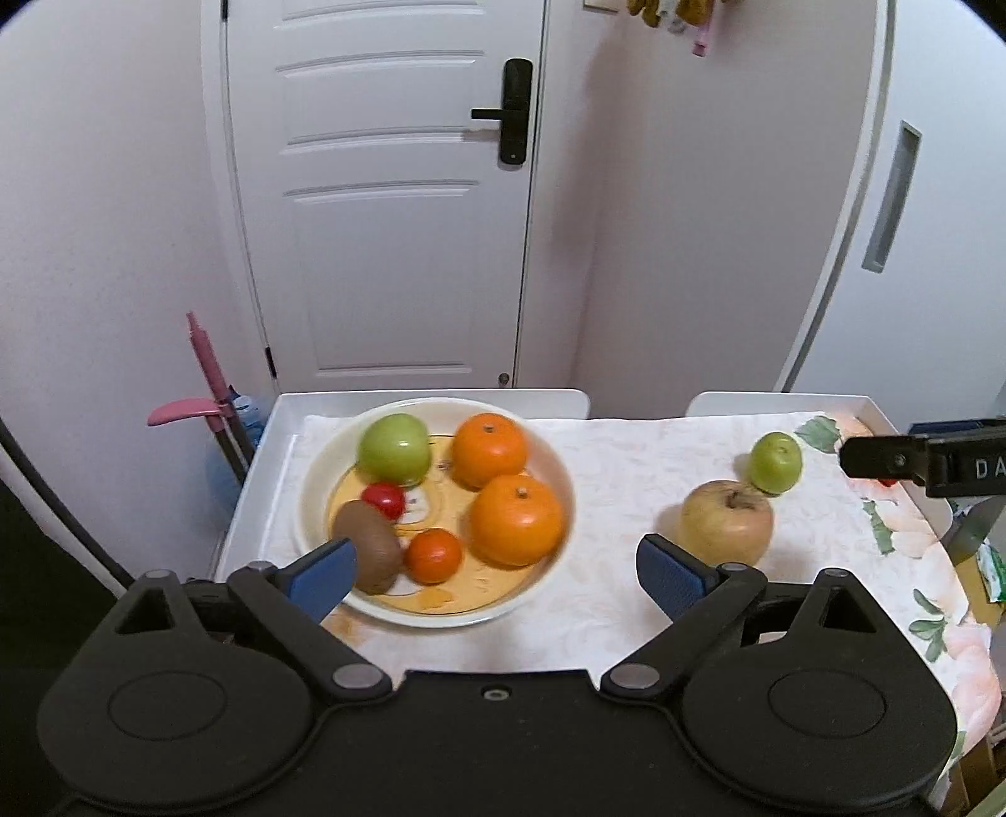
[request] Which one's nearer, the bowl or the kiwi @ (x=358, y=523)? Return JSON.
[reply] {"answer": "kiwi"}
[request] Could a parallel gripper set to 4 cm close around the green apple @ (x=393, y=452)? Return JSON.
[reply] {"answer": false}
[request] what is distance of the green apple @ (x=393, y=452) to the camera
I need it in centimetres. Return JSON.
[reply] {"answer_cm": 31.9}
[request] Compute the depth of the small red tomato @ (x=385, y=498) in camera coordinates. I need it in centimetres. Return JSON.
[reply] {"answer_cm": 31.0}
